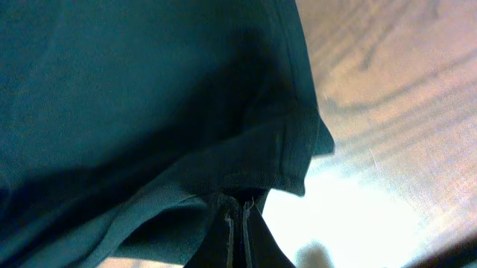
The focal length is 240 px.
- Check whether the end effector's approach axis comes within 40 mm of the dark navy garment located at (159,118).
a. Yes b. No
- b
- What forward distance along the approach axis separates the fingertips from the dark navy garment located at (159,118)?
a. 340 mm b. 101 mm c. 623 mm d. 185 mm
- d
